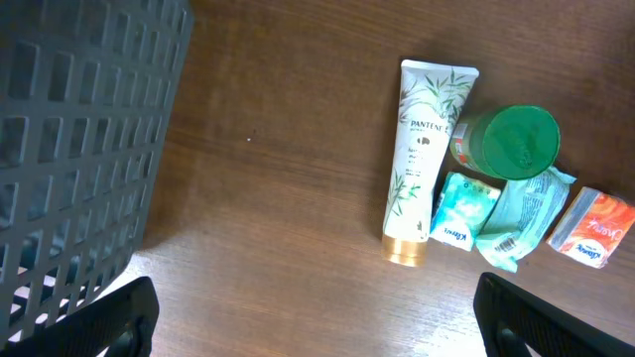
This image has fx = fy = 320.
Operator: Robot, how far are your fingertips from the green-lidded jar located at 506,139?
Robot: Approximately 0.251 meters.
Operator: Robot, how far are your fingertips from the orange packet located at 591,228?
Robot: Approximately 0.350 meters.
Operator: Robot, how far are your fingertips from the tube located at 438,84?
Robot: Approximately 0.292 meters.
Operator: Robot, how far are your fingertips from the pale green pouch located at 530,204?
Robot: Approximately 0.330 meters.
